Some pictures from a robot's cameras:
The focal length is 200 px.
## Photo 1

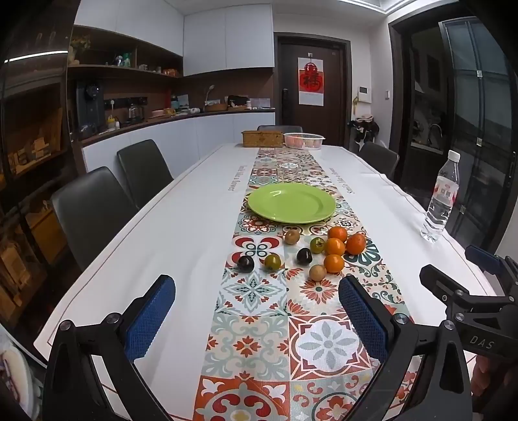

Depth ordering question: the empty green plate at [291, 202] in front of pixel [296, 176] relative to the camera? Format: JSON {"estimate": true}
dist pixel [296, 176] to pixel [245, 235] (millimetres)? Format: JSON {"estimate_mm": 383}
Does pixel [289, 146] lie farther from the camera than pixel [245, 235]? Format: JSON {"estimate": true}
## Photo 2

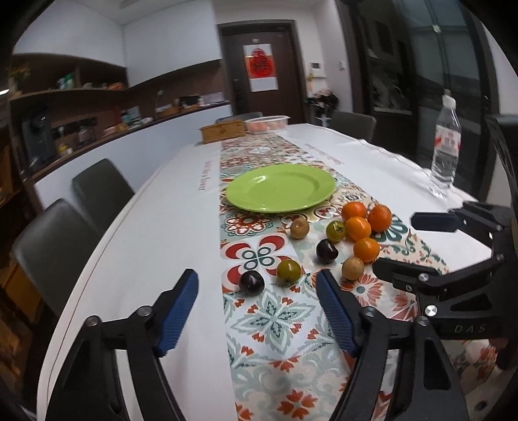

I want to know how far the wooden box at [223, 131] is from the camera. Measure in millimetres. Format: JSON {"estimate_mm": 1052}
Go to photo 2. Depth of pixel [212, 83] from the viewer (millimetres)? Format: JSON {"estimate_mm": 1834}
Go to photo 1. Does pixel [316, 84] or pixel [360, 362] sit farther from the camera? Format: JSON {"estimate": "pixel [316, 84]"}
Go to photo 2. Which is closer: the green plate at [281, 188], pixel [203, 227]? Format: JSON {"estimate": "pixel [203, 227]"}
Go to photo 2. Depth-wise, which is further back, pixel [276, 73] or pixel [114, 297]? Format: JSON {"estimate": "pixel [276, 73]"}
